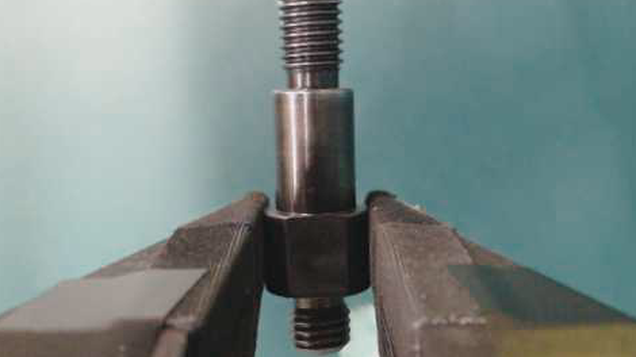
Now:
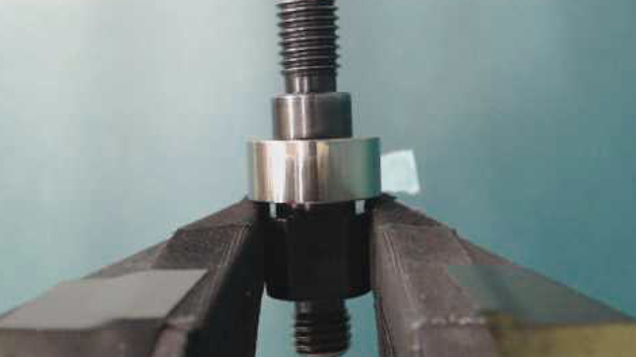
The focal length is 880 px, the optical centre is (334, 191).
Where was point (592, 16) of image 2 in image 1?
out of view
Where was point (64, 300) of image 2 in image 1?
on the gripper
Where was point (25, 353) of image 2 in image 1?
on the gripper
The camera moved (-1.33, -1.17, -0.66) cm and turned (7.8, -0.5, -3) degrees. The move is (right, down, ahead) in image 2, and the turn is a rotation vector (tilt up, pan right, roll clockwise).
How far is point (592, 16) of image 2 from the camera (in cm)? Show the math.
Same point in image 1: out of view, so can't triangulate
Estimated depth ≈ 22.4 cm
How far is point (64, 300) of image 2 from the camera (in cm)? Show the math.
Same point in image 1: it moves with the camera, so can't triangulate
Estimated depth ≈ 8.8 cm
